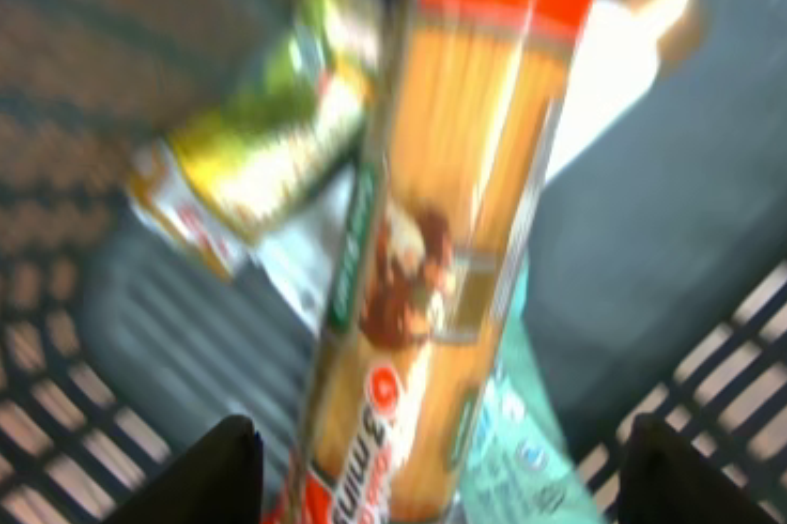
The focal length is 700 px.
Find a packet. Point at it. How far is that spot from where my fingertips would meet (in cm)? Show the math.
Where the fingertips would meet: pixel (422, 453), depth ≈ 9.5 cm
Packet: pixel (238, 165), depth ≈ 27.2 cm
Forward = object depth - fingertip depth = 27.2 - 9.5 = 17.7 cm
Right of the fingertips ≈ -7.4 cm
Down from the fingertips ≈ -5.0 cm
Straight-line distance = √(forward² + right² + down²) = √(17.7² + (-7.4)² + (-5.0)²) = 19.8 cm
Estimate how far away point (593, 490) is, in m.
0.31
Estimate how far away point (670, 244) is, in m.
0.32
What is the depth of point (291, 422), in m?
0.34
